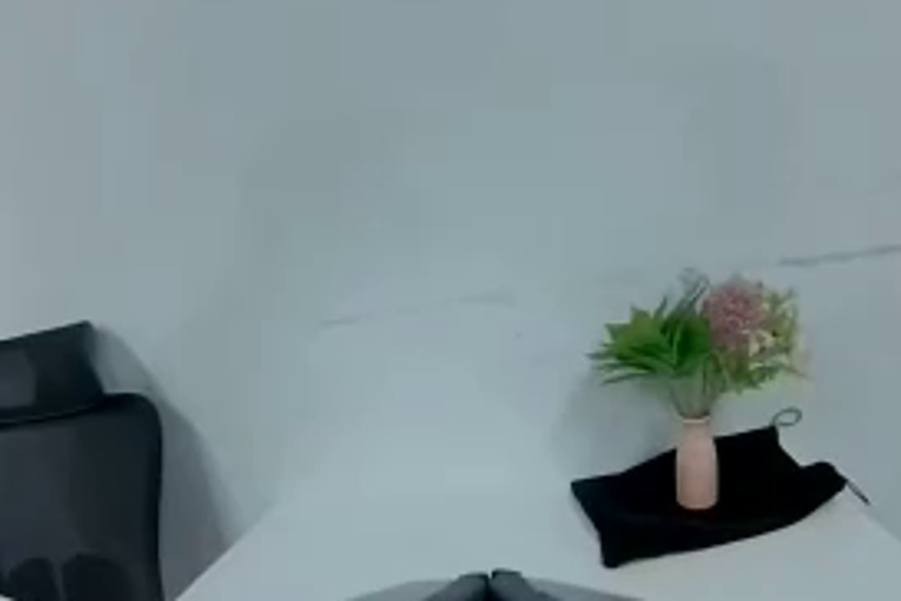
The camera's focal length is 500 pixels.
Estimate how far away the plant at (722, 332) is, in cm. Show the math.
True span ≈ 24.2 cm
Edges: (620, 382), (793, 299)
Apparent span = sqrt((793 - 620)^2 + (382 - 299)^2) = 192 px
Distance from the camera = focal length * true span / apparent span = 500 * 24.2 / 192 = 63.0 cm
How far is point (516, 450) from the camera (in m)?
0.764
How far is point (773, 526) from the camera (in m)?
0.538
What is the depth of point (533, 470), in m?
0.767
